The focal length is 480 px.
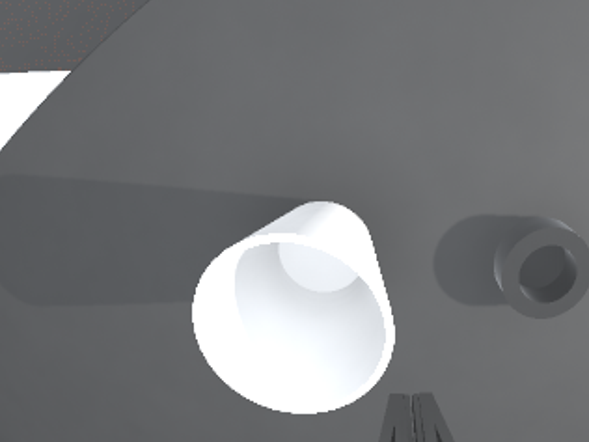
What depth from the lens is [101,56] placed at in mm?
246

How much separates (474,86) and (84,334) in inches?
11.30

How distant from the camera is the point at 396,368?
10.40 inches

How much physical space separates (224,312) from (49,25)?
828 mm

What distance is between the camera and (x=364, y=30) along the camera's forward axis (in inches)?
8.52

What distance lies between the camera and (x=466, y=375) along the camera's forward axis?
257mm

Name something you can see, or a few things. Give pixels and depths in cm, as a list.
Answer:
- cup (297, 312): 23.5 cm

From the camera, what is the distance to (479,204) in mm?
229

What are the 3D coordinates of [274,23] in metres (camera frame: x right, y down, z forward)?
(-0.012, -0.098, 0.224)

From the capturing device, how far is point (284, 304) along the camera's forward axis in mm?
235

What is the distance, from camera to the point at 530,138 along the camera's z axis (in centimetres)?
21.4

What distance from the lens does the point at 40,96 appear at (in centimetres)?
125.3

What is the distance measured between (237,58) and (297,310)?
0.428ft

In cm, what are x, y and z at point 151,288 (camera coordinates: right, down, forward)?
(-8.7, 4.0, 28.0)
